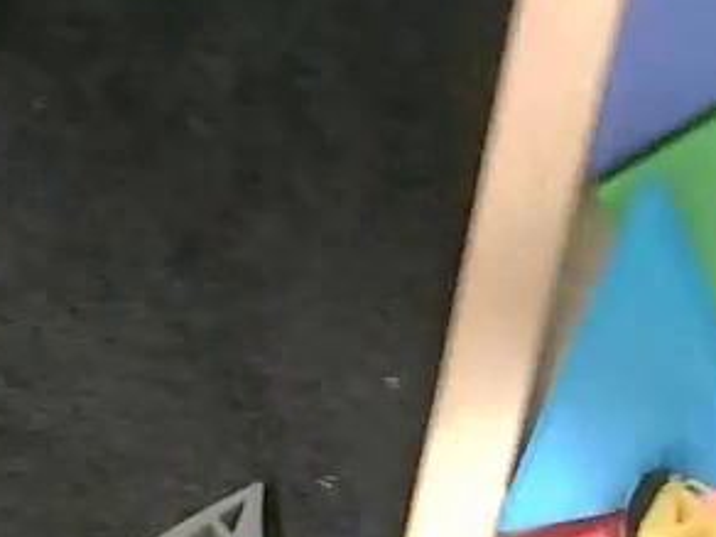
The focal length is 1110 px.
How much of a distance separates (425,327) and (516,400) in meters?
0.014

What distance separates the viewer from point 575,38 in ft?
0.406

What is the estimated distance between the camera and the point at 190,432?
14.9cm

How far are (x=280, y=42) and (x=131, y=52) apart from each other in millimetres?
19

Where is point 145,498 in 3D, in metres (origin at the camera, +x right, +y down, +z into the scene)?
(-0.030, 0.032, 0.154)

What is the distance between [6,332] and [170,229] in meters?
0.029

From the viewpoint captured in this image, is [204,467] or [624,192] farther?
[204,467]

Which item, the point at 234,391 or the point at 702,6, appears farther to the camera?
the point at 234,391

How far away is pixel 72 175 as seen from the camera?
0.142 metres

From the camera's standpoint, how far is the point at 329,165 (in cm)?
13.5

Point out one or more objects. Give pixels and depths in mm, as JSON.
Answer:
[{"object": "small blue triangle", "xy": [643, 378], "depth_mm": 129}]

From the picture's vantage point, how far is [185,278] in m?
0.143

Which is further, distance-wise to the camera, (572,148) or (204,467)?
(204,467)

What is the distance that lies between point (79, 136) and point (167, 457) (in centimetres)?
4.5

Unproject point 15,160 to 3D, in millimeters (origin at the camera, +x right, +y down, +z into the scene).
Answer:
(-44, -14, 143)

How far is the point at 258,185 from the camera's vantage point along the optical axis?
0.138 metres

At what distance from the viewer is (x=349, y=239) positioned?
0.137m

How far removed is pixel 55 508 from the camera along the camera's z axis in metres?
0.157
